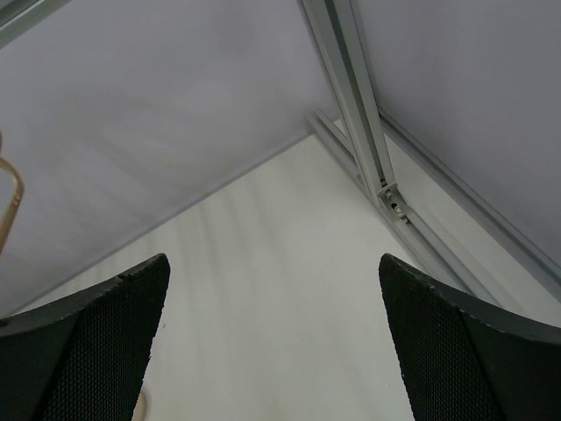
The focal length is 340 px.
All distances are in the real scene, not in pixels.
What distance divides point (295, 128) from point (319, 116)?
0.212 feet

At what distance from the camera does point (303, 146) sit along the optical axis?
2.571 feet

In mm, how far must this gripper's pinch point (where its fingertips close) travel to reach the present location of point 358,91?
319

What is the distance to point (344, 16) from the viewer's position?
34.0cm

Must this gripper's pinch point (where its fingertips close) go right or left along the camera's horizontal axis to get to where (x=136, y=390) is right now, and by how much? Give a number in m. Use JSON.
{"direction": "left", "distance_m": 0.045}

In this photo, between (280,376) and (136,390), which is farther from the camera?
(280,376)

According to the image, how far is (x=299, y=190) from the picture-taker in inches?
27.93

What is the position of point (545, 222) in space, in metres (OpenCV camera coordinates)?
(0.356, 0.012, 0.456)

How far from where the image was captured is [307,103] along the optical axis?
0.768 metres

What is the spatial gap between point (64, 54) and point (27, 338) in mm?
650

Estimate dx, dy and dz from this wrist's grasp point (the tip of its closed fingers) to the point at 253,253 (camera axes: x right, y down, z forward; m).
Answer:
(-0.048, 0.056, 0.514)

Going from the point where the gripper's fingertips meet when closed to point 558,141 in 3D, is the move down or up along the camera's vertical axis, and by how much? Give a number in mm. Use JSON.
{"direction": "up", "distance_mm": 97}

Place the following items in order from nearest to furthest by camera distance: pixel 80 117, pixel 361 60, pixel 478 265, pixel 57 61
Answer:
1. pixel 361 60
2. pixel 478 265
3. pixel 57 61
4. pixel 80 117

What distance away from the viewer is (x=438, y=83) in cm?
52.4

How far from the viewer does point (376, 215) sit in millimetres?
602

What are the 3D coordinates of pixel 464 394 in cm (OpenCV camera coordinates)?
(4.4, 4.4, 8.2)

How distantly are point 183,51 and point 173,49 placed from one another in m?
0.017

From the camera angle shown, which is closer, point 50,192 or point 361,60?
point 361,60

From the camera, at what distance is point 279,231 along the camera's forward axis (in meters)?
0.668

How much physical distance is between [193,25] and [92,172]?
0.362 metres

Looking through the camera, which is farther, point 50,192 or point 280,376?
point 50,192

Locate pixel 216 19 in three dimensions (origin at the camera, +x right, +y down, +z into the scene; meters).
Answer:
(-0.112, -0.341, 0.600)

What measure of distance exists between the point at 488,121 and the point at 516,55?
0.116m

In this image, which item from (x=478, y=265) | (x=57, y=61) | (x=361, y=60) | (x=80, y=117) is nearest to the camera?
(x=361, y=60)

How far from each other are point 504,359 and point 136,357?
0.106m

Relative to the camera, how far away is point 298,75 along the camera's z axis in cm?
71.8

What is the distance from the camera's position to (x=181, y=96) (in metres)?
0.668
